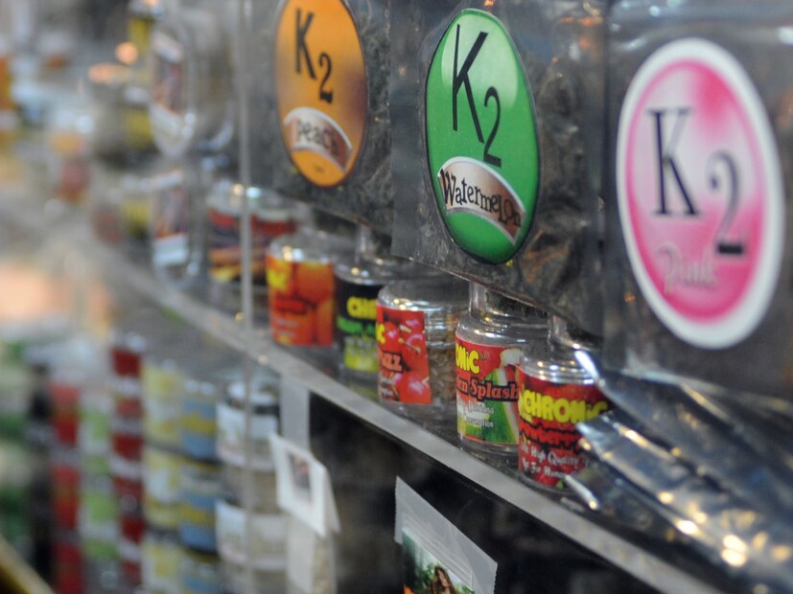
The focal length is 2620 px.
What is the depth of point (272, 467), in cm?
90.4
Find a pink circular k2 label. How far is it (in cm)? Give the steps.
Location: (700, 193)
Opposite edges: (685, 43), (715, 346)
Size in pixels = √((715 - 685)² + (346 - 43)²) = 304 px
Physical size ≈ 7.7 cm
Depth = focal length · physical size / size in pixels = 2620 · 7.7 / 304 = 66.4 cm
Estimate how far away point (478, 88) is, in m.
0.74
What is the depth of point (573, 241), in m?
0.71
